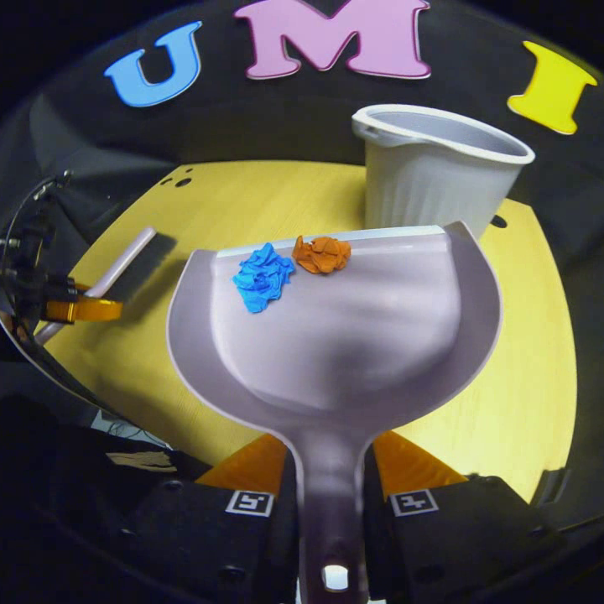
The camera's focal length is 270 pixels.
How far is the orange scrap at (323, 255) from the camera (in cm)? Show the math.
Actual size ~ 3.7 cm
Edges: (294, 248), (347, 262)
Size in the image = sqrt((347 - 294)**2 + (262 - 248)**2) = 55 px
Distance = focal length * actual size / size in the image = 270 * 3.7 / 55 = 18.2 cm
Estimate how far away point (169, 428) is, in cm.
24.4
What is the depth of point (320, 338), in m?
0.16
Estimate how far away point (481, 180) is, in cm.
17.8
